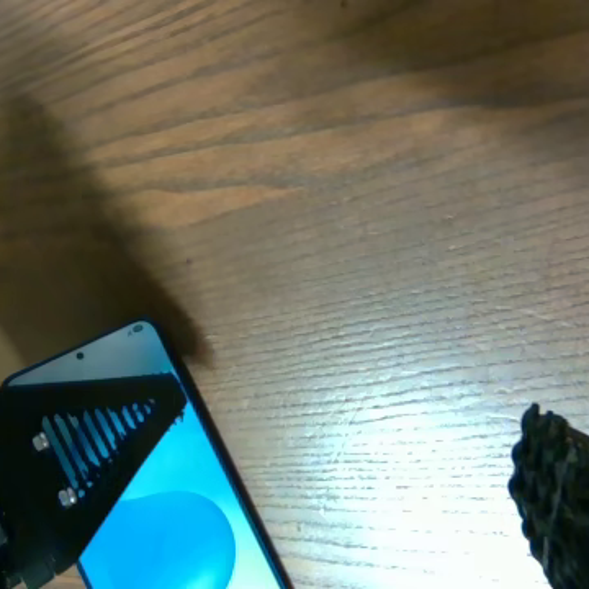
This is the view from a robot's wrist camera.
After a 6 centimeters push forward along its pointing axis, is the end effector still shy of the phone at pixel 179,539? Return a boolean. True
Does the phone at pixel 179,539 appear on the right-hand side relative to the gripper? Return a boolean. False
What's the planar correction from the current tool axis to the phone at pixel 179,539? Left by 2.6 centimeters and down by 13.8 centimeters
